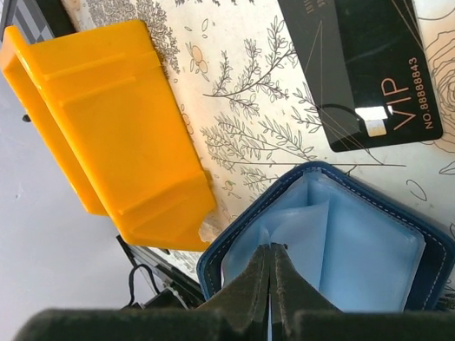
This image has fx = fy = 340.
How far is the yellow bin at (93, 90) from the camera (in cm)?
21.2
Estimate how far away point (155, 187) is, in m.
0.242
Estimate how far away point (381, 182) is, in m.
0.148
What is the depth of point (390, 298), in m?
0.164
